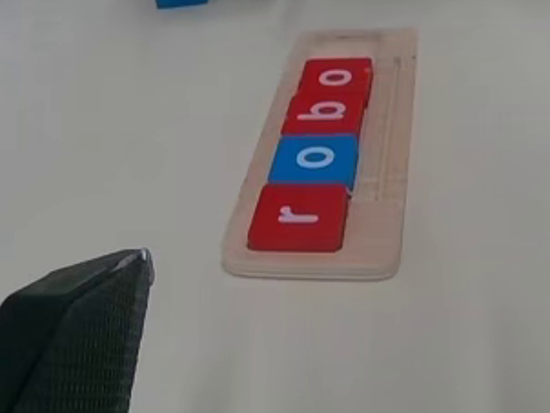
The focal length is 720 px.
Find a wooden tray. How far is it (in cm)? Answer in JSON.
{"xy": [374, 239], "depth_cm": 24.9}
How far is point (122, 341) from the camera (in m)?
0.092
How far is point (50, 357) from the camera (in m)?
0.070
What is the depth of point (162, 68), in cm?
37.5
